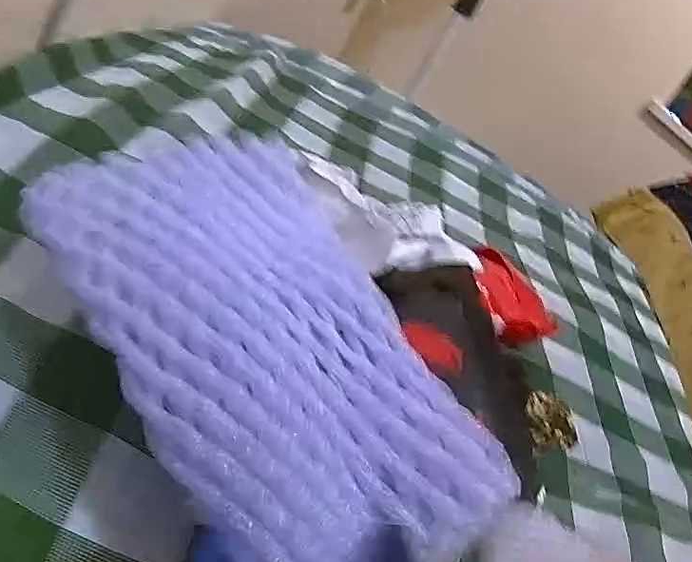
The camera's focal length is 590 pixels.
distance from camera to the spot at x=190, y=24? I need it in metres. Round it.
around 0.49 metres
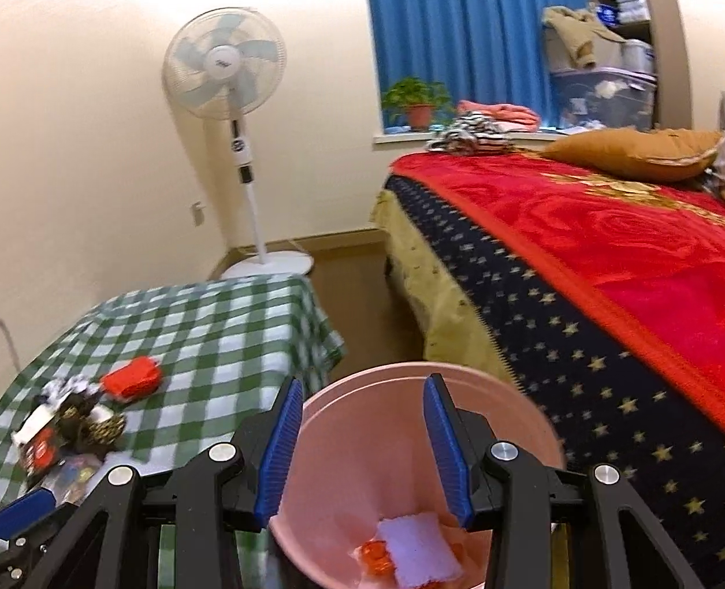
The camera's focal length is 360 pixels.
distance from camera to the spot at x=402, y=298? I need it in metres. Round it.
around 1.23 metres
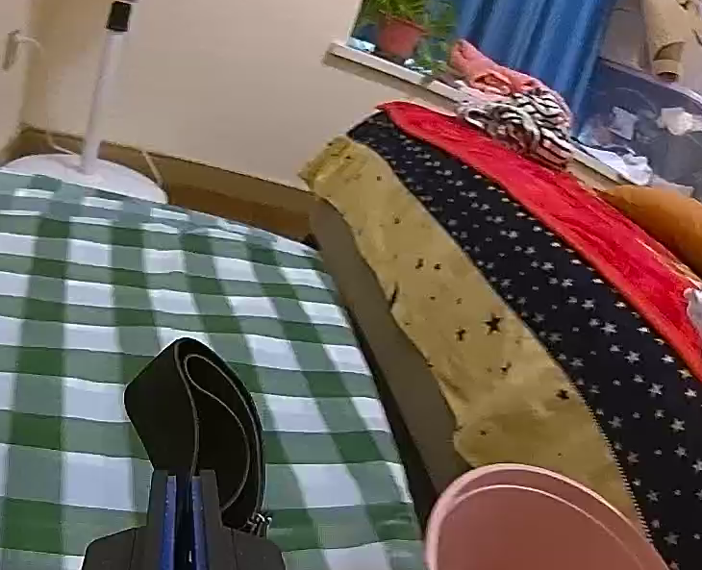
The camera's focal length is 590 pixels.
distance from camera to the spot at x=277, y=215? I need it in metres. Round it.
around 1.59 metres
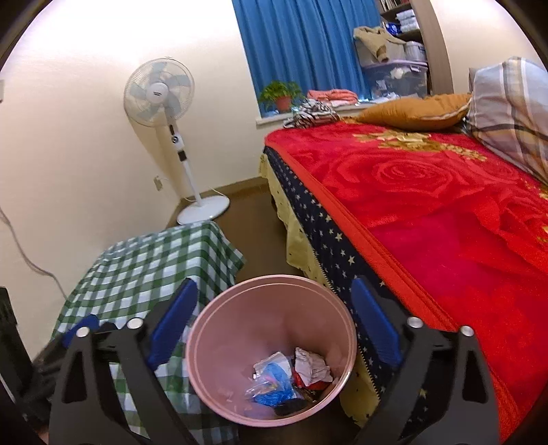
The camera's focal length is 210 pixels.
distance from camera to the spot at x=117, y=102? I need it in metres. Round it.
around 0.78 metres
